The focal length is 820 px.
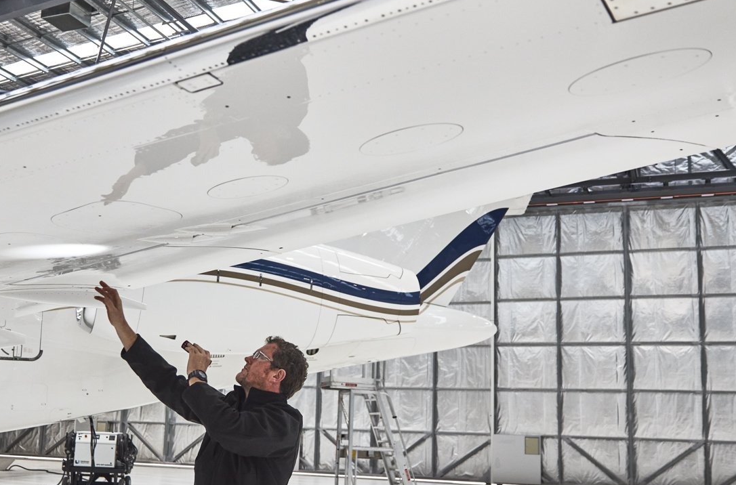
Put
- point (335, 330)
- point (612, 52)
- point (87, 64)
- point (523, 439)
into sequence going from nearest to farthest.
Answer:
1. point (612, 52)
2. point (335, 330)
3. point (87, 64)
4. point (523, 439)

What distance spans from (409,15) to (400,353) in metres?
10.5

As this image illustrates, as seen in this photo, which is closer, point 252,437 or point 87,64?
point 252,437

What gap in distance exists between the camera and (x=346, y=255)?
11.2m

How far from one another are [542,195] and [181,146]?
2623 cm

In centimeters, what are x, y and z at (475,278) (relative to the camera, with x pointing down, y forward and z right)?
(130, 2927, 376)

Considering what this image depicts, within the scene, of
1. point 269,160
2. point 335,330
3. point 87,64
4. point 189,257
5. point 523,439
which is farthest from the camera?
point 523,439

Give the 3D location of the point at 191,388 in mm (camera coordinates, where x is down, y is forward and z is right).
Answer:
(659, 3616, -798)

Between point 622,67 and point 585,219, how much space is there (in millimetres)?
26435

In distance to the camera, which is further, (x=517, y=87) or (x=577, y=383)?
(x=577, y=383)

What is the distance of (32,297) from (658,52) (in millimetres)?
4347

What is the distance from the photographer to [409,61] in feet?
8.85

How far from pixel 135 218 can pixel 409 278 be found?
8.15 m

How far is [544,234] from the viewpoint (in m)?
28.7

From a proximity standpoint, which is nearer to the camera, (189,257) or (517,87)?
(517,87)

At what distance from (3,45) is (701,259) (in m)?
21.4

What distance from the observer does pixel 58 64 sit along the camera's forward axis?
61.2ft

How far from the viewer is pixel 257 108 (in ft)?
9.76

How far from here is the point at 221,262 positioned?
4.89 meters

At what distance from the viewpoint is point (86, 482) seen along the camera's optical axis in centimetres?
1604

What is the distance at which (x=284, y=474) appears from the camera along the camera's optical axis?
371 cm

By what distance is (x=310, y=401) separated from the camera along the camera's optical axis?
29.6 m

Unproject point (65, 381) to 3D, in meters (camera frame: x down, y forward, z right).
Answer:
(1.91, 10.95, -4.18)
